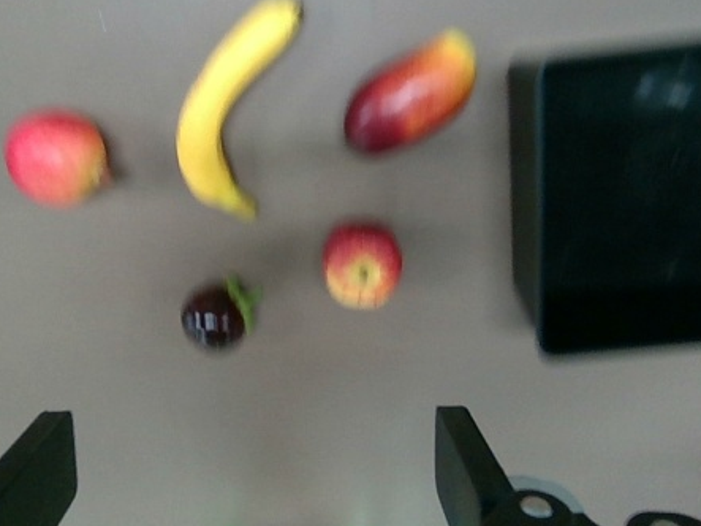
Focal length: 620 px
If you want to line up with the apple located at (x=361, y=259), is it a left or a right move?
right

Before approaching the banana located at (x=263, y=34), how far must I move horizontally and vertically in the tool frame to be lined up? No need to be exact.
0.02 metres to the left, 0.16 metres up

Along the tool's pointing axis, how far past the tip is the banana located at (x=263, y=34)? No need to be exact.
0.33 metres

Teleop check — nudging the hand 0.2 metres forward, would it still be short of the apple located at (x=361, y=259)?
yes

